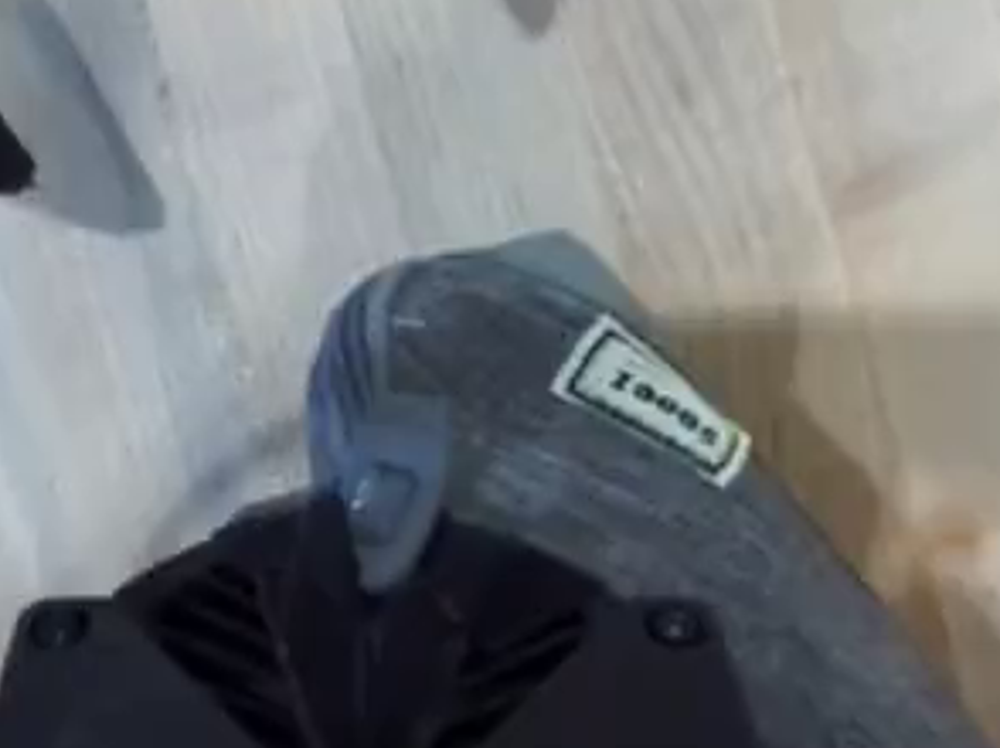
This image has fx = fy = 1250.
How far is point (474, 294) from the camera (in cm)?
21.9
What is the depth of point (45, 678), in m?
0.16
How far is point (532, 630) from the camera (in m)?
0.17
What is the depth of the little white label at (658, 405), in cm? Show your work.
True span ≈ 3.4 cm
Endpoints: (576, 351), (743, 462)
Span in pixels = √((743 − 576)² + (462 − 351)²) = 201 px
Distance = focal length × true span ÷ span in pixels = 1250 × 3.4 ÷ 201 = 21.1 cm
